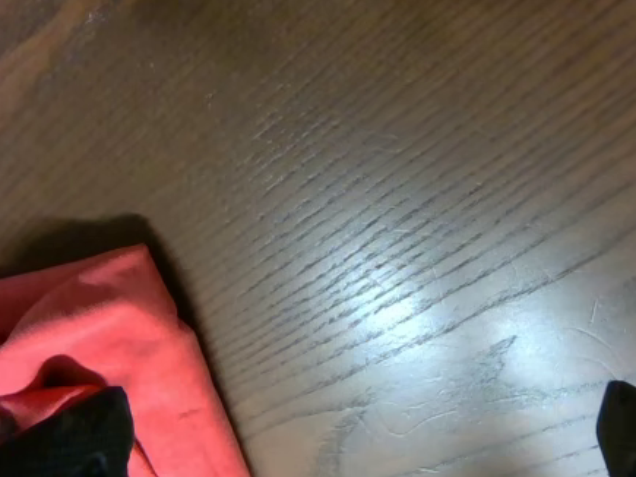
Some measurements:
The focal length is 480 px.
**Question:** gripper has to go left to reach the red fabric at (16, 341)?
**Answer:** Yes.

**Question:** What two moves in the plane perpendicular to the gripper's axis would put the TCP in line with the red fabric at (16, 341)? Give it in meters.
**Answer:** Left 0.137m, down 0.039m.

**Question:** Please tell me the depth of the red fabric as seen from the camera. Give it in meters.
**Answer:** 0.186m.

